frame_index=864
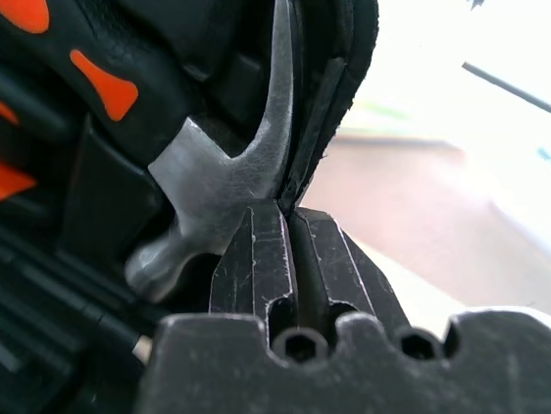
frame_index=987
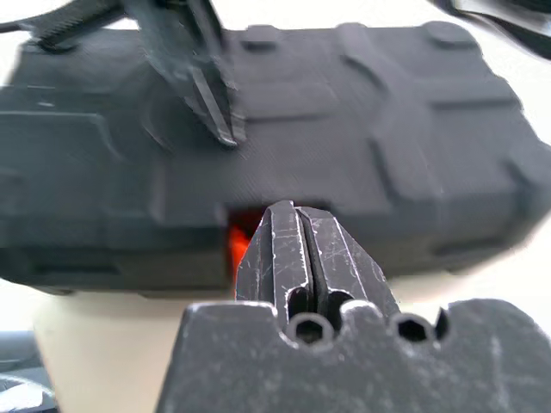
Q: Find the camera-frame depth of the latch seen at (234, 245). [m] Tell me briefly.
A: 0.128 m.
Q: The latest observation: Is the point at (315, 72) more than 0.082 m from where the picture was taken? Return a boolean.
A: true
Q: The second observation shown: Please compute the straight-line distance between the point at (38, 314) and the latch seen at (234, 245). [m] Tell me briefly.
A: Approximately 0.108 m.
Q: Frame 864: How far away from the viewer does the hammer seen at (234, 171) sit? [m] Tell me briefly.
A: 0.088 m or so.
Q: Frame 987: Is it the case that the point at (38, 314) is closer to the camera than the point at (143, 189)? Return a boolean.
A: false
